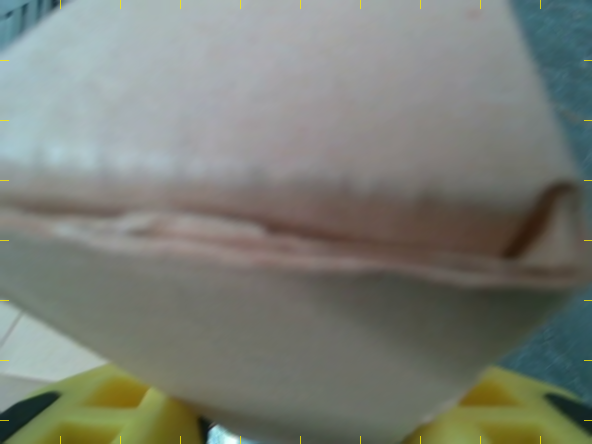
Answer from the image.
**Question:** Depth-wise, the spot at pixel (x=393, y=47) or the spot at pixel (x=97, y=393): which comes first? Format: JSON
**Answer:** {"estimate": "spot at pixel (x=393, y=47)"}

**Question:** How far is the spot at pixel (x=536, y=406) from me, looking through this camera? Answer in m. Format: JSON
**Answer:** {"estimate_m": 0.059}

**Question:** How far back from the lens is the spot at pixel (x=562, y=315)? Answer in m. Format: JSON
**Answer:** {"estimate_m": 0.219}

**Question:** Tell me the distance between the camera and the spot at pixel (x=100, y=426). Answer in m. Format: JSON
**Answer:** {"estimate_m": 0.057}

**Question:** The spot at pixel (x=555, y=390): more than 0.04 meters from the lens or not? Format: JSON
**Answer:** {"estimate": true}

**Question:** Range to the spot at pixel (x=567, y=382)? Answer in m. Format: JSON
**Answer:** {"estimate_m": 0.205}

